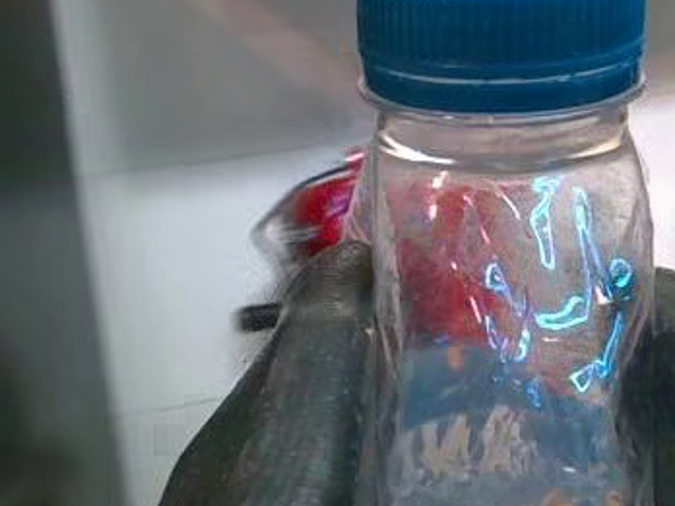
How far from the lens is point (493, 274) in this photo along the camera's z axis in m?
0.078

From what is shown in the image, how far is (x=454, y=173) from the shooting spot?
0.247 feet

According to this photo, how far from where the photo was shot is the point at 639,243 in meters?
0.078

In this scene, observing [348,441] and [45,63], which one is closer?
[348,441]

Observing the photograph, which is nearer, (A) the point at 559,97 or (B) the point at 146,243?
(A) the point at 559,97

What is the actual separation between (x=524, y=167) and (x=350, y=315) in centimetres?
2.3

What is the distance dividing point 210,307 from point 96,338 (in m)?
0.122

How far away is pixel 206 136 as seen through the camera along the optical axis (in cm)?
91.1

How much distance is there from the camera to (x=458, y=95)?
0.069 meters

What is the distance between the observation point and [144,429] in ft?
3.043

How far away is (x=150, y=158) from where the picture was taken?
91.1 centimetres

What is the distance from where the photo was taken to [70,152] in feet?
2.934

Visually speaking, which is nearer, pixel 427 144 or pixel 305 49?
pixel 427 144

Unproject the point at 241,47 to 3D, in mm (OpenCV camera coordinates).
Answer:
(-108, -234, 909)

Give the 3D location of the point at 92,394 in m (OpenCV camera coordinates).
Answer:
(-0.241, 0.140, 0.833)

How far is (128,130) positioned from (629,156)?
881 mm

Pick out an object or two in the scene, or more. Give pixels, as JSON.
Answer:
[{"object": "clear water bottle", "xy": [503, 324]}]
